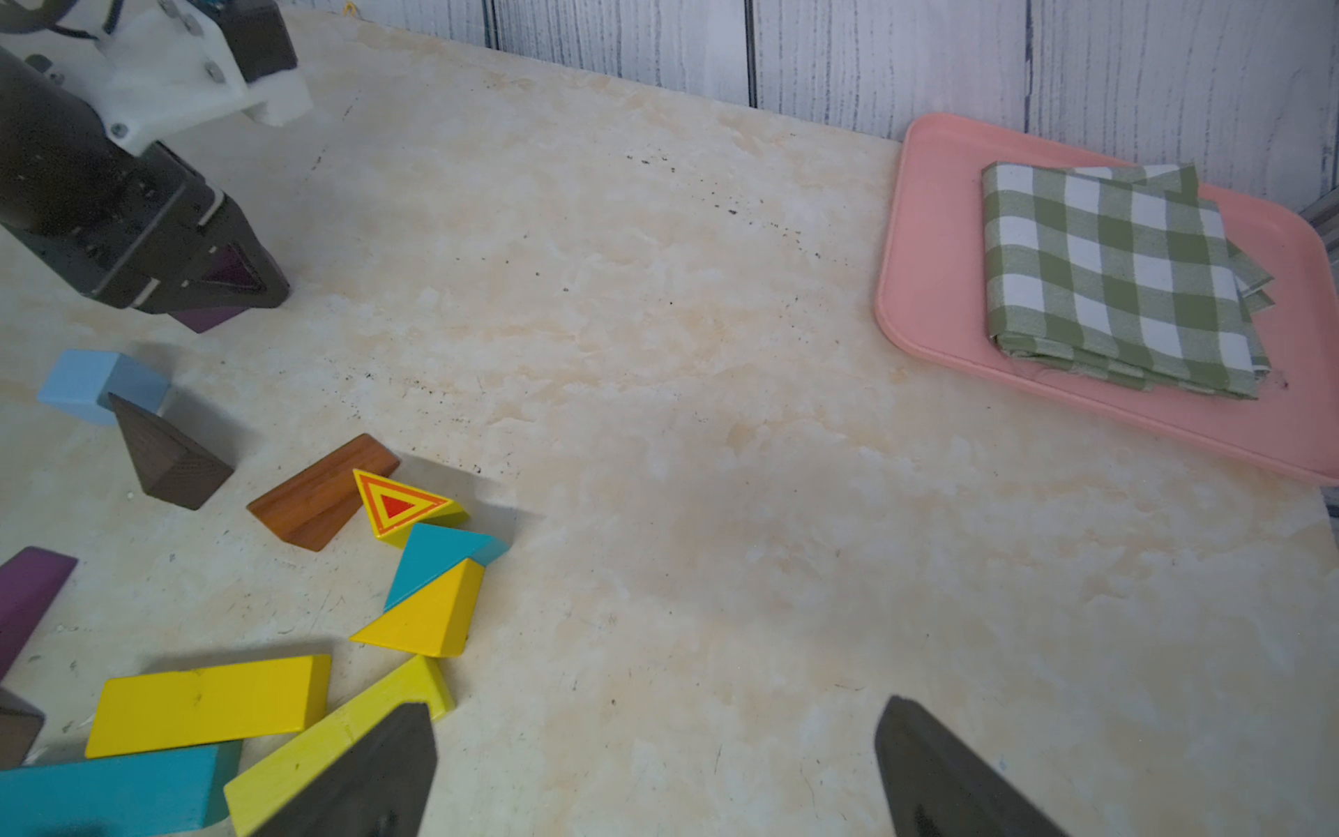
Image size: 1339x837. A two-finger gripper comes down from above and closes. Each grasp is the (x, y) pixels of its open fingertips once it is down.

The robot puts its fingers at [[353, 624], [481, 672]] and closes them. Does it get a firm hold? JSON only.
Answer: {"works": true}

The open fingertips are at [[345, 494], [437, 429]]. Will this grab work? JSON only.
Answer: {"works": false, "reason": "off_balance"}

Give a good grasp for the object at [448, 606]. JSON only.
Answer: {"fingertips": [[372, 670], [458, 484]]}

